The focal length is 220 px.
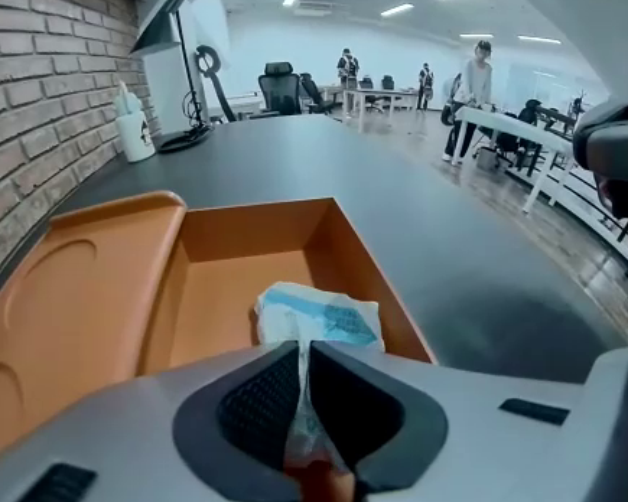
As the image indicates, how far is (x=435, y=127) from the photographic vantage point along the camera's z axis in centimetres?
408.6

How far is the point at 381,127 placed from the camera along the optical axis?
3.945m

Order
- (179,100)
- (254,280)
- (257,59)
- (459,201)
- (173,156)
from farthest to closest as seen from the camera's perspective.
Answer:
(257,59)
(179,100)
(173,156)
(459,201)
(254,280)

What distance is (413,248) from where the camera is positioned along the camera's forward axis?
0.725 feet

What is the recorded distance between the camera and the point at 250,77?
342.2 centimetres

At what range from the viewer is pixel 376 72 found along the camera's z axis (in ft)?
12.446

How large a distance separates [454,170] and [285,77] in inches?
96.35

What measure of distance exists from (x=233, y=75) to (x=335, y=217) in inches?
191.14

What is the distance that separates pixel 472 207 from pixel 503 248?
96 millimetres

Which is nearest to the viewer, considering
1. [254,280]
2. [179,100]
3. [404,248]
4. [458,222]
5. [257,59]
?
[254,280]

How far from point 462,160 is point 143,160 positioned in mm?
3589

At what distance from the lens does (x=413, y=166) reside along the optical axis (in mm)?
403

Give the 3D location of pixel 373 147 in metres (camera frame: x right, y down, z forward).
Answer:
(0.146, -0.252, 0.493)

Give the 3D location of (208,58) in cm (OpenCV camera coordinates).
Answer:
(-64.3, -116.3, 96.7)

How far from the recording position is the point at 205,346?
13.8 cm

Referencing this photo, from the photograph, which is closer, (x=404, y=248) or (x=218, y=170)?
(x=404, y=248)

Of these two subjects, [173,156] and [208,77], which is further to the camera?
[208,77]

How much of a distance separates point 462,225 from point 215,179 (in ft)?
1.295

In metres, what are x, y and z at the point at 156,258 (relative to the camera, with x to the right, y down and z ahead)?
(-0.091, 0.006, 0.111)

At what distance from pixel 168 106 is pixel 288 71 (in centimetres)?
202.8

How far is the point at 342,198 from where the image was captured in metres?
0.300

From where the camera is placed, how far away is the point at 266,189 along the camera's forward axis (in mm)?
321

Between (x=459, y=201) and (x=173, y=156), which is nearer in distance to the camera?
(x=459, y=201)
